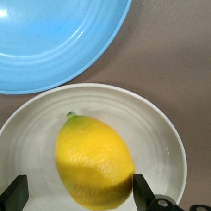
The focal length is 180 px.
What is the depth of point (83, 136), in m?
0.149
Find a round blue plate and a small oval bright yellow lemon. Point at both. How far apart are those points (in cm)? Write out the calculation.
Round blue plate: at (31, 41), depth ~ 15.8 cm
Small oval bright yellow lemon: at (94, 161), depth ~ 13.9 cm
Offset in the image plane ~ 11.5 cm
Depth offset = 15.8 - 13.9 = 1.9 cm
Distance = sqrt(offset in the image plane**2 + depth offset**2) = sqrt(11.5**2 + 1.9**2) = 11.7 cm
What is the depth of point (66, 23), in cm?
15.3
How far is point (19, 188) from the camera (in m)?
0.131
